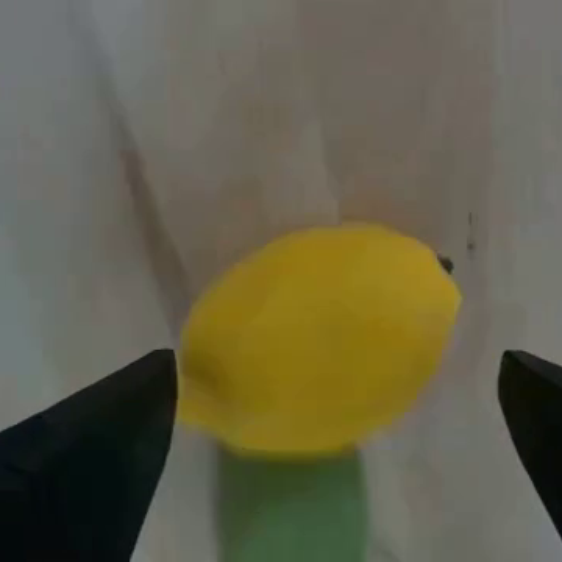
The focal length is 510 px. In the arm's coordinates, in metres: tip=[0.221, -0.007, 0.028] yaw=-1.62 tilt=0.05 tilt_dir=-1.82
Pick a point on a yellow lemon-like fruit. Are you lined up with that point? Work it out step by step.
Yellow lemon-like fruit: at (317, 328)
Spot straight below the gripper: (340, 340)
Gap right in the image ≈ -0.005 m
Gap up in the image ≈ 0.004 m
Image right, in the arm's axes = (cos(yaw), sin(yaw)) = (cos(-1.62), sin(-1.62)) = (-0.049, -0.999)
Image up, in the arm's axes = (-sin(yaw), cos(yaw)) = (0.999, -0.049)
Move = gap right × image right + gap up × image up = -0.005 × (-0.049, -0.999) + 0.004 × (0.999, -0.049) = (0.004, 0.005) m
Goal = tip + move = (0.221, -0.007) + (0.004, 0.005) = (0.225, -0.002) m
Length of the move = √(0.004² + 0.005²) = 0.006 m
Lined up (within 0.02 m)? 0.006 < 0.02, so yes
